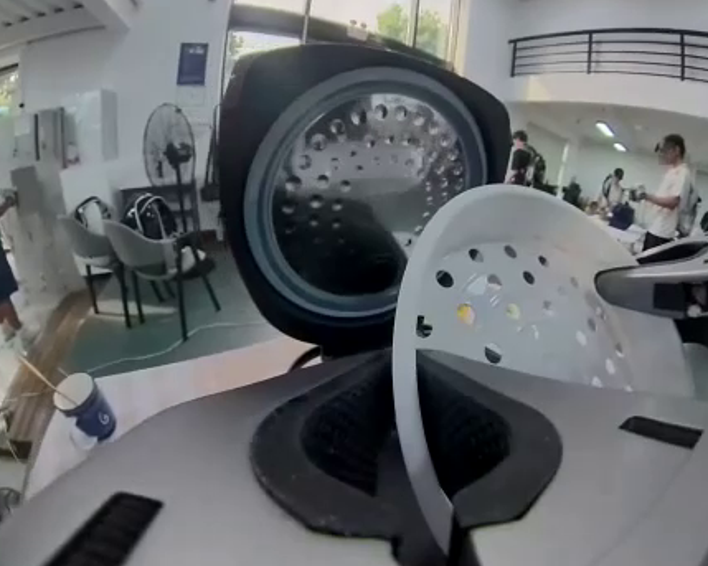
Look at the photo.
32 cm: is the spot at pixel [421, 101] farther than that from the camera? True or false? false
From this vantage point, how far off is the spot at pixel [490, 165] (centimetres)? roughly 20.4 cm
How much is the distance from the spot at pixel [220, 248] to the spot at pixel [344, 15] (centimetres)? roughly 328.2 cm
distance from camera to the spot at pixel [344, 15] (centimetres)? roughly 211.6 cm
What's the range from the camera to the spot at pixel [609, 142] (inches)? roughly 129.3 in
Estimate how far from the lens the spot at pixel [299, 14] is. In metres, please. roughly 1.939 m
